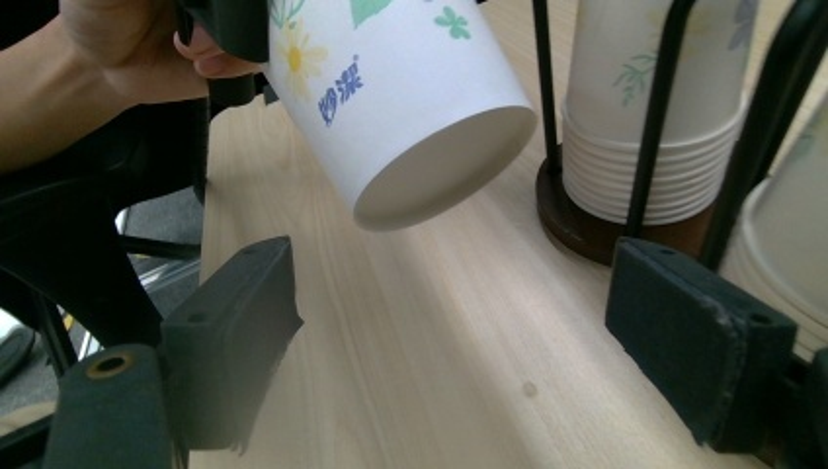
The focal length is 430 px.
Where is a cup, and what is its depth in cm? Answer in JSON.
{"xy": [389, 73], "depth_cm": 9.4}
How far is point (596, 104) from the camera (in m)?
0.17
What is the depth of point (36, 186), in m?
0.32
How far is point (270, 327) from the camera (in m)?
0.08
